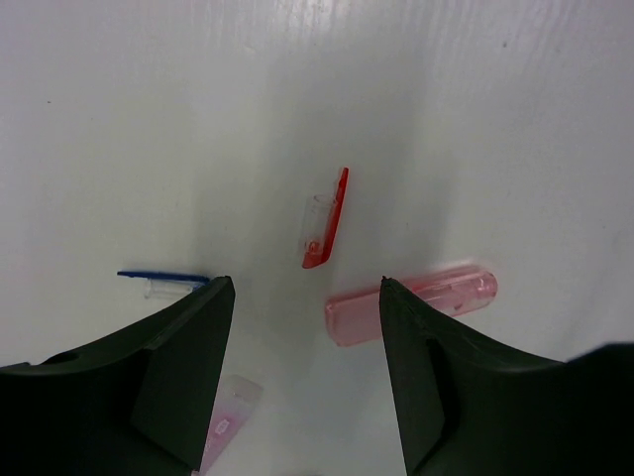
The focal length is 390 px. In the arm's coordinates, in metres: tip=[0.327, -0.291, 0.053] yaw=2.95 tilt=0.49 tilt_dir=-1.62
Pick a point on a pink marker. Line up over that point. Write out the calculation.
Pink marker: at (457, 292)
Going straight down, the gripper lands at: (312, 246)
Gap right in the picture ≈ 0.069 m
Gap up in the picture ≈ -0.020 m
Picture right, in the arm's axes = (cos(yaw), sin(yaw)) = (cos(2.95), sin(2.95)) = (-0.982, 0.190)
Picture up, in the arm's axes = (-sin(yaw), cos(yaw)) = (-0.190, -0.982)
Move = gap right · picture right + gap up · picture up = 0.069 · (-0.982, 0.190) + (-0.020) · (-0.190, -0.982) = (-0.064, 0.033) m
Goal = tip + move = (0.327, -0.291) + (-0.064, 0.033) = (0.263, -0.258) m
Distance to move = √((-0.064)² + 0.033²) = 0.072 m
Lined up before the move (within 0.02 m)? 0.072 ≥ 0.02, so no
